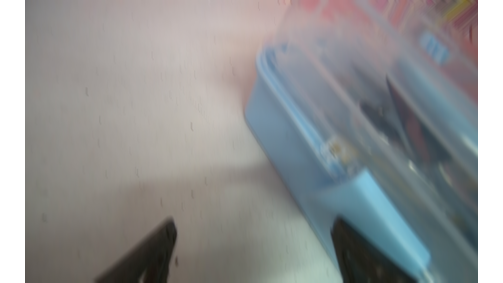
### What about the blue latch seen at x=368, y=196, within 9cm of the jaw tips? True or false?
True.

